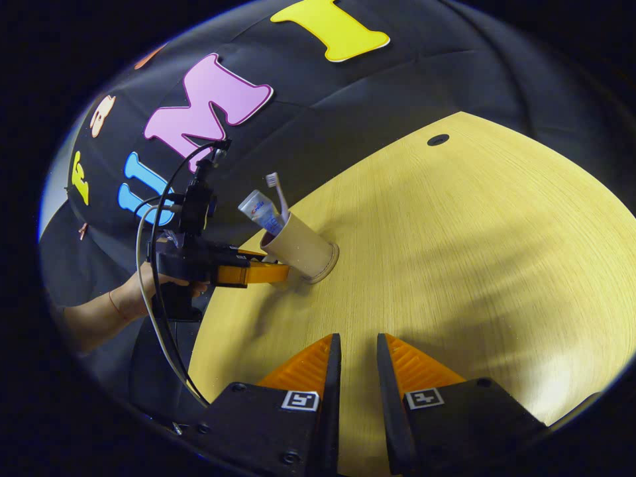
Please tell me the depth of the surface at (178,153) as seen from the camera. I'd estimate 50.3 cm.
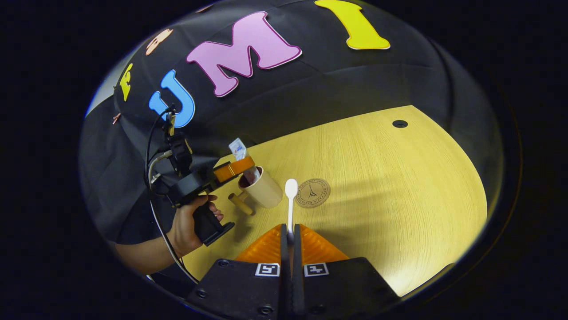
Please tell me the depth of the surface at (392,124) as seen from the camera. I'd estimate 35.8 cm.
